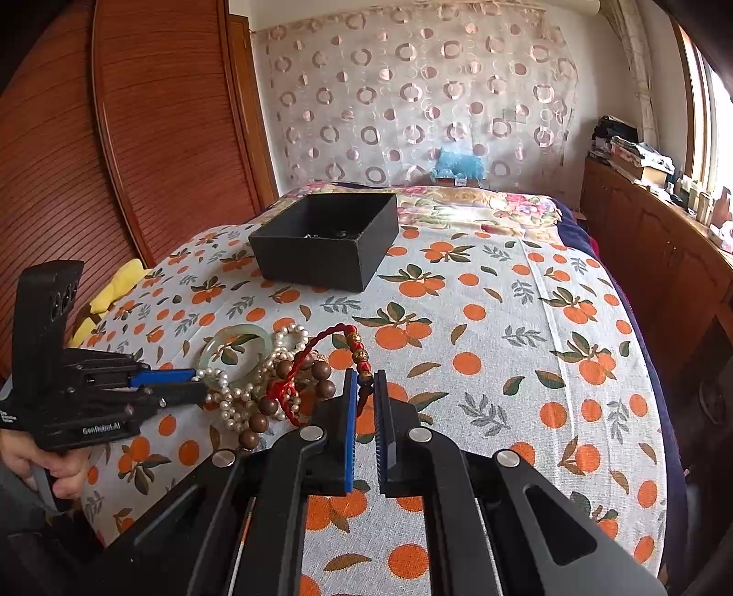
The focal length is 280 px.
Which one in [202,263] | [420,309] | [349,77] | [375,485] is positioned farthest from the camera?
[349,77]

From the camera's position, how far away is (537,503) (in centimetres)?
5.1

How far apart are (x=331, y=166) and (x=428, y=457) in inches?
90.30

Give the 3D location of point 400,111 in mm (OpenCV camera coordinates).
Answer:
(247, -1375, 1611)

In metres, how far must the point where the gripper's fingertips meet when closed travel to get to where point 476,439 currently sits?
0.082

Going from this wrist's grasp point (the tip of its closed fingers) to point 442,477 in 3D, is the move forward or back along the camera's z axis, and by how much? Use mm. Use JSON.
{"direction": "back", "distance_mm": 69}

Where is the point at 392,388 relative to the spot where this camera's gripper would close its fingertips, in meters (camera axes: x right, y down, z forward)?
(0.017, 0.017, 0.058)

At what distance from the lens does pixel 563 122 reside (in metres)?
1.234

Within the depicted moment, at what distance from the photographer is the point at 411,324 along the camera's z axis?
0.230 meters

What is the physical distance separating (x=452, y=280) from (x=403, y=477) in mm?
227

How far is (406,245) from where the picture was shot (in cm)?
32.9

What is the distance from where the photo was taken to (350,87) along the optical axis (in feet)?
5.108

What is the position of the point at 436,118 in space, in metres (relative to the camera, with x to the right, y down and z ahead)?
(0.494, -1.322, 1.593)

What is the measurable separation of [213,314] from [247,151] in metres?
1.270

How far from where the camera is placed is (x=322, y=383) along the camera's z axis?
18.2cm

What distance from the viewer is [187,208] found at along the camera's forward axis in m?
0.922

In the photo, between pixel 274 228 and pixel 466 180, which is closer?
pixel 274 228

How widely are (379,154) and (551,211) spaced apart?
1.323 m

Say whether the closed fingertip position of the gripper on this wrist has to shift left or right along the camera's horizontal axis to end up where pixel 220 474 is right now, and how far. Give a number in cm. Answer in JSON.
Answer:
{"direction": "left", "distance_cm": 4.0}

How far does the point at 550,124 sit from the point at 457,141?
2.334 feet

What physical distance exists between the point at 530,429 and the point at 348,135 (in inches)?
85.51

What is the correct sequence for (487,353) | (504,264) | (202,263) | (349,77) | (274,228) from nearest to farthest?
(487,353)
(504,264)
(274,228)
(202,263)
(349,77)

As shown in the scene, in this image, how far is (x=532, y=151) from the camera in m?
1.466

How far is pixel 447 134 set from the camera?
5.416 ft

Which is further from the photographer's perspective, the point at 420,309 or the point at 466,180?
the point at 466,180

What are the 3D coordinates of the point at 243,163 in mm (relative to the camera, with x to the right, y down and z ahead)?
(-601, -717, 1166)

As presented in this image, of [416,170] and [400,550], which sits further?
[416,170]
